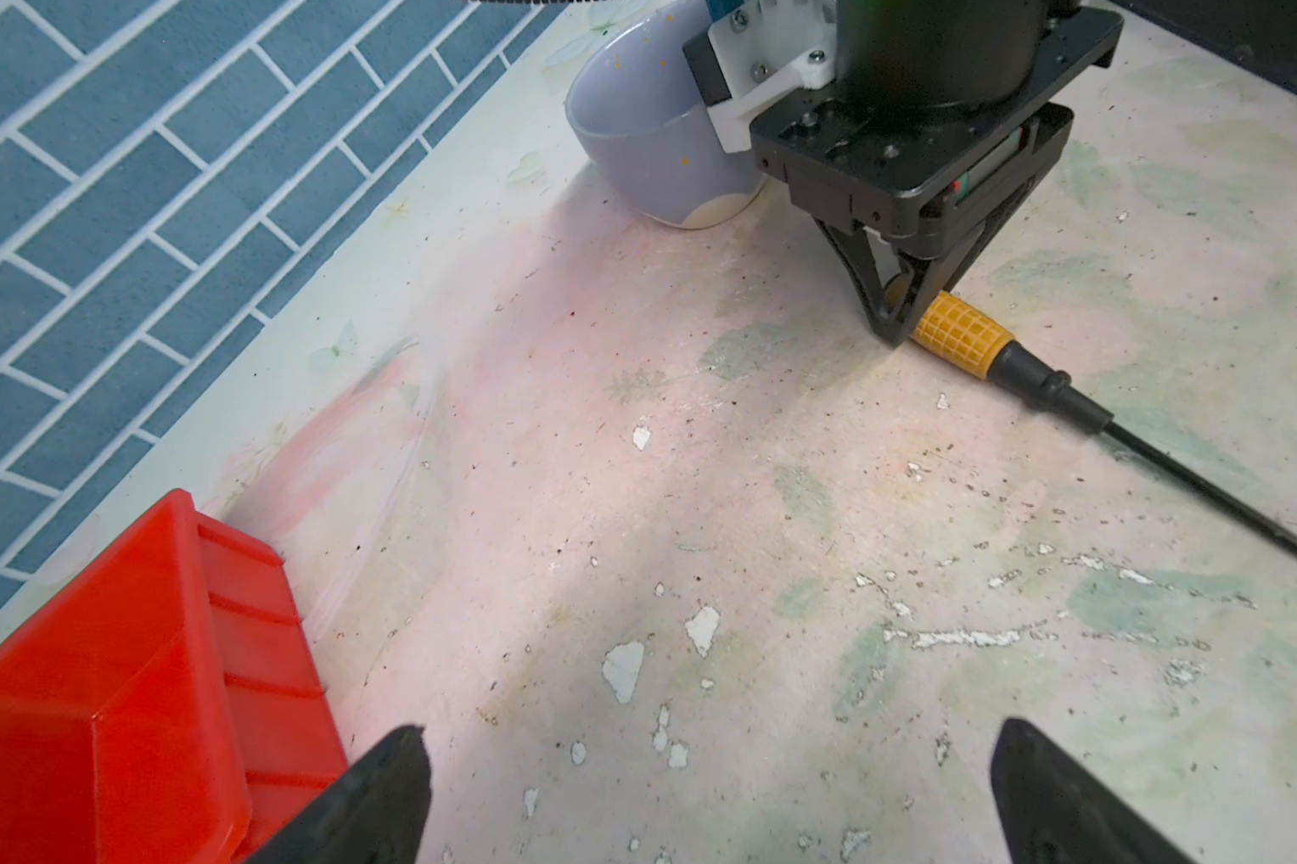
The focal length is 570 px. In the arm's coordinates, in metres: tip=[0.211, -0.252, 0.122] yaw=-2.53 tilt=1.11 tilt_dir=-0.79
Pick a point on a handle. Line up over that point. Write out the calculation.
Handle: pixel (961, 328)
Where the gripper would land: (821, 784)
Error right in the image ≈ 0.076 m
Error up in the image ≈ 0.137 m
Image right, in the arm's axes = (cos(yaw), sin(yaw)) = (cos(-2.53), sin(-2.53)) = (-0.819, -0.574)
Image up, in the arm's axes = (-sin(yaw), cos(yaw)) = (0.574, -0.819)
Move = error right × image right + error up × image up = 0.076 × (-0.819, -0.574) + 0.137 × (0.574, -0.819) = (0.016, -0.156) m
Goal = tip + move = (0.211, -0.252) + (0.016, -0.156) = (0.227, -0.408) m
Distance to move = √(0.016² + (-0.156)²) = 0.157 m
Lined up to begin with (within 0.02 m)? 0.157 ≥ 0.02, so no
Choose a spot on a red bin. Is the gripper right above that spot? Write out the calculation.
Red bin: pixel (105, 698)
Where the gripper would land: (821, 784)
Error right in the image ≈ -0.385 m
Error up in the image ≈ 0.049 m
Image right, in the arm's axes = (cos(yaw), sin(yaw)) = (cos(-2.53), sin(-2.53)) = (-0.819, -0.574)
Image up, in the arm's axes = (-sin(yaw), cos(yaw)) = (0.574, -0.819)
Move = error right × image right + error up × image up = -0.385 × (-0.819, -0.574) + 0.049 × (0.574, -0.819) = (0.343, 0.181) m
Goal = tip + move = (0.211, -0.252) + (0.343, 0.181) = (0.554, -0.071) m
Distance to move = √(0.343² + 0.181²) = 0.388 m
Lined up (within 0.02 m)? 0.388 ≥ 0.02, so no
